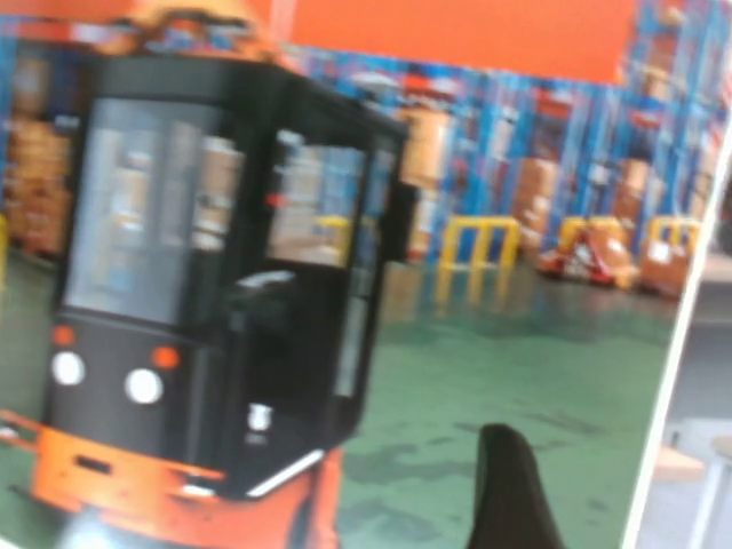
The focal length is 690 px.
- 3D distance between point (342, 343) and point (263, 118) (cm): 5.2
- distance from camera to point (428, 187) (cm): 14.8
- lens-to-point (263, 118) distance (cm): 14.6
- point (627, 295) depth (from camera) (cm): 14.1
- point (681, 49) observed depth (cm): 13.3
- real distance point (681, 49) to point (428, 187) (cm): 5.4
